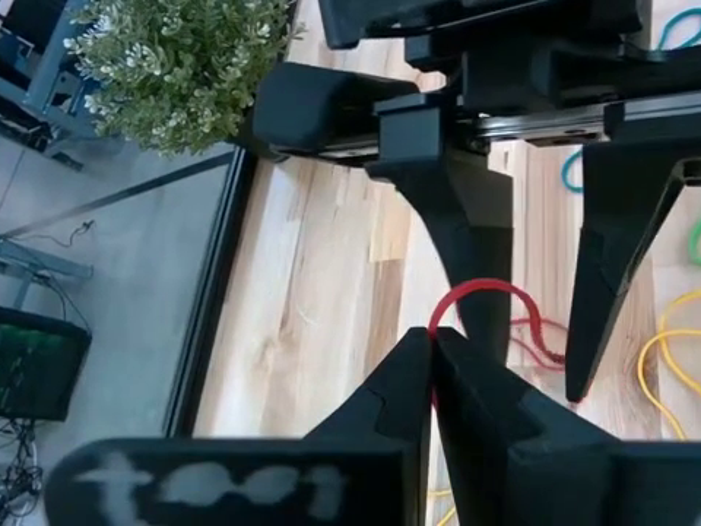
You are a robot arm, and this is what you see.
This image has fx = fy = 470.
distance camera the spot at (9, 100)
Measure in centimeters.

Depth: 311.4 centimeters.

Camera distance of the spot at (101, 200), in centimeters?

I'd estimate 315.9 centimeters.

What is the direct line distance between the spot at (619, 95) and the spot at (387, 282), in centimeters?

I get 27.4 centimeters.

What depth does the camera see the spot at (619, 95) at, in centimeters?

Somewhere near 12.0 centimeters.

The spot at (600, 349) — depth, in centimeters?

Looks like 12.7 centimeters.

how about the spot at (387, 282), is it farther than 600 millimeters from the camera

No.

